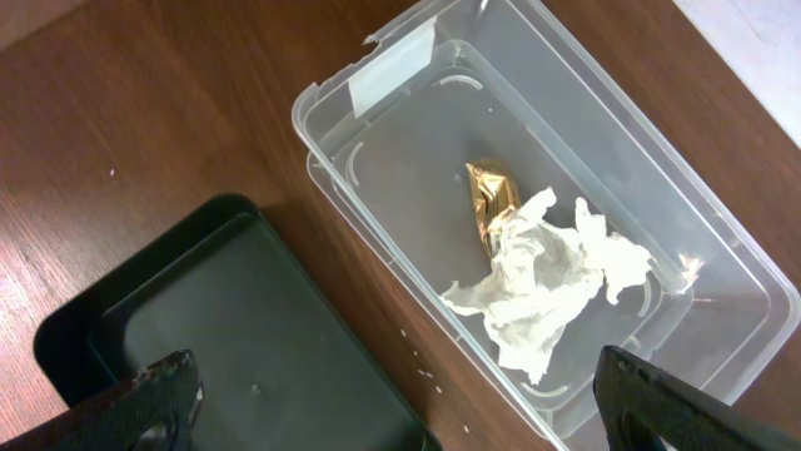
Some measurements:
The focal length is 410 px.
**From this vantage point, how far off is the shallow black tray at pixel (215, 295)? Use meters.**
The shallow black tray sits about 0.336 metres away.

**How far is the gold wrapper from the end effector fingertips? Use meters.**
About 0.256 metres straight-line.

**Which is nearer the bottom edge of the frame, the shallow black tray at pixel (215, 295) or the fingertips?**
The fingertips are closer to the bottom edge than the shallow black tray at pixel (215, 295).

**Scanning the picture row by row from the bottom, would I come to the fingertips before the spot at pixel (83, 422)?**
No.

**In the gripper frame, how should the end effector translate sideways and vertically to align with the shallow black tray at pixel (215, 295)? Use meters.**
Aligning the claw with the shallow black tray at pixel (215, 295) in the end effector's frame takes 0.154 metres to the left and 0.127 metres down.

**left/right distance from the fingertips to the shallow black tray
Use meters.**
For the shallow black tray: 0.154 metres to the left.

